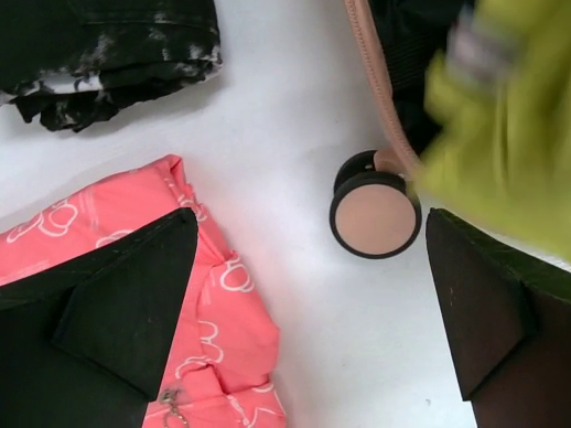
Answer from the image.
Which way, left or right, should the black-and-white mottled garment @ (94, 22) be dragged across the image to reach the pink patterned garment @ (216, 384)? Right.
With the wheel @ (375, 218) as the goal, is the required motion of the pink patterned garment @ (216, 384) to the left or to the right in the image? Right.
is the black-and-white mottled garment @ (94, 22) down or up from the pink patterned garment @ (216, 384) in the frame Up.
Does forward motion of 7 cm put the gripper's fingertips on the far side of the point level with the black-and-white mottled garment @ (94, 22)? No.
